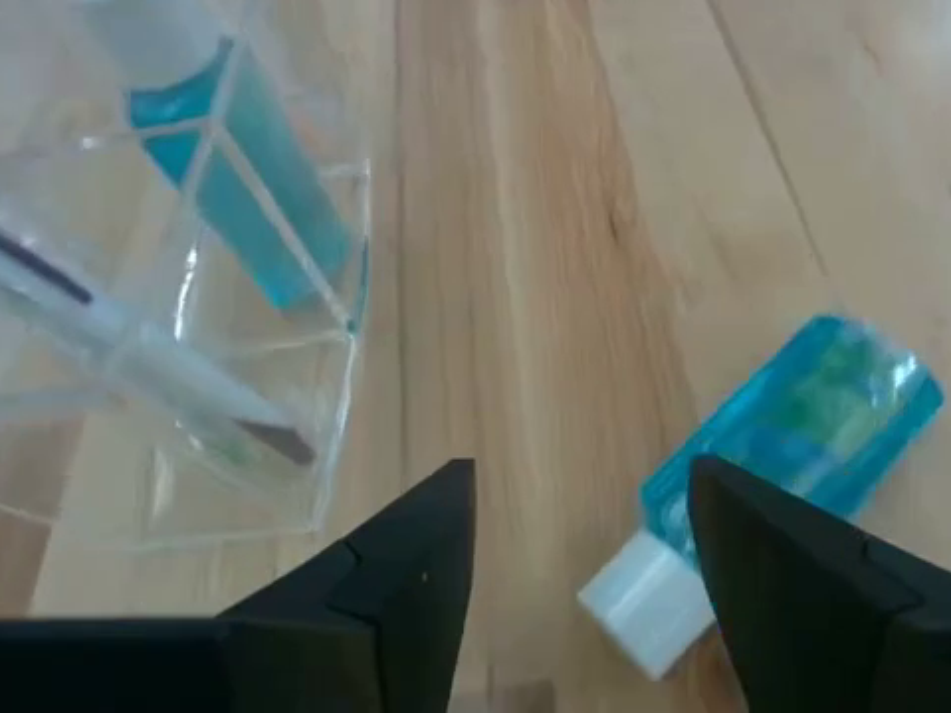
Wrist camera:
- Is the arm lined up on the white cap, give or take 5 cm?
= yes
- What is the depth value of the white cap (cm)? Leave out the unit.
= 12.2
